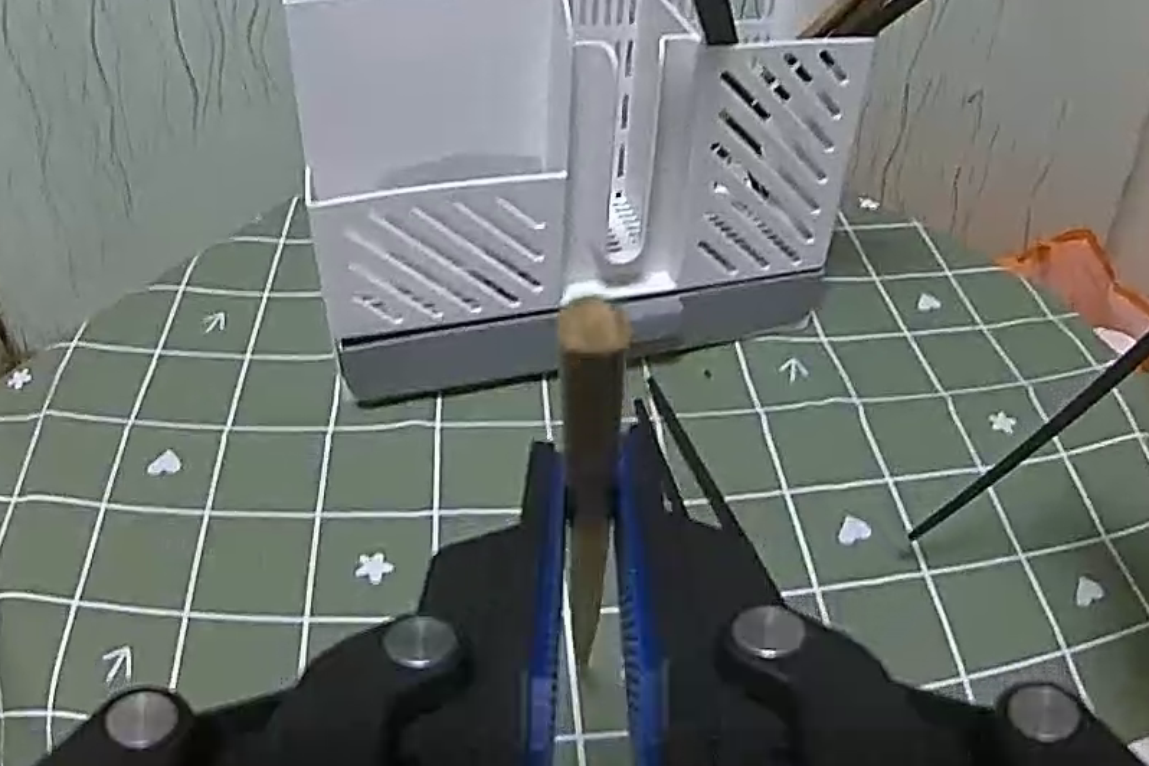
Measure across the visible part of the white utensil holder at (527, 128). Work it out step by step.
Actual span ~ 23.5 cm
Opposite edges: (305, 156), (855, 132)
Apparent span = sqrt((855 - 305)**2 + (156 - 132)**2) = 551 px
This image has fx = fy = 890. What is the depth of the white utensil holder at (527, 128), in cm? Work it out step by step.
Depth = focal length * actual span / apparent span = 890 * 23.5 / 551 = 38.0 cm
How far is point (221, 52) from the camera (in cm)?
73.6
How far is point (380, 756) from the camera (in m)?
0.064
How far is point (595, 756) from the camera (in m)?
0.262
